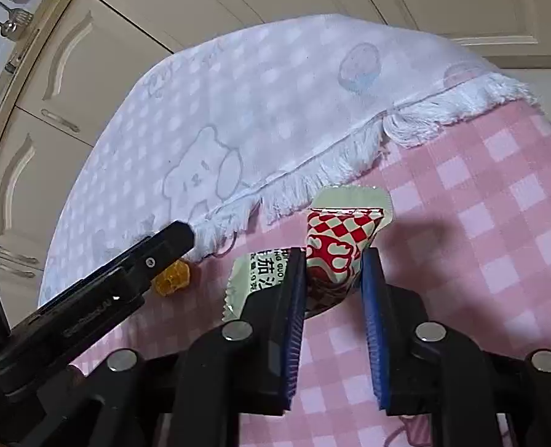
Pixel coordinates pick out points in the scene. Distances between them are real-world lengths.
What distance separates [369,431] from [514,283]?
86 millimetres

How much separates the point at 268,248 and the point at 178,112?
6.33 inches

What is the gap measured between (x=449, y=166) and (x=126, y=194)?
267 millimetres

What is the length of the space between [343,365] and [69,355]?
0.384 ft

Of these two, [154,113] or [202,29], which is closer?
[154,113]

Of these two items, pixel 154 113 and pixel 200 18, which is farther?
pixel 200 18

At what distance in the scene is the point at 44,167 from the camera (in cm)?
98.6

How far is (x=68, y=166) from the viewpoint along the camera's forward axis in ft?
3.425

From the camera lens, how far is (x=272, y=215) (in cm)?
20.4

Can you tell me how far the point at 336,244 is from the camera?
123 millimetres

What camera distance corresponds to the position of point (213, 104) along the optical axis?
267 millimetres

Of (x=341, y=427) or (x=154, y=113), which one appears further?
(x=154, y=113)

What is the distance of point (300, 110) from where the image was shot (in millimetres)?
210

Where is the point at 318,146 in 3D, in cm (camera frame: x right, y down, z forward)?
(2.2, -4.0, 19.4)

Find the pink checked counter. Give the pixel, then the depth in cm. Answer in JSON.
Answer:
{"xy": [504, 229], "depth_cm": 12.8}

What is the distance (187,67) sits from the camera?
1.030ft

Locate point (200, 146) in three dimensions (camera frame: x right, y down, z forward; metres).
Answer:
(-0.054, -0.053, 0.262)

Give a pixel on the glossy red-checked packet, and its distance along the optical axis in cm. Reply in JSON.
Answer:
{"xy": [341, 239], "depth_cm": 12.3}

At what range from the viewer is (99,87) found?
3.502 ft
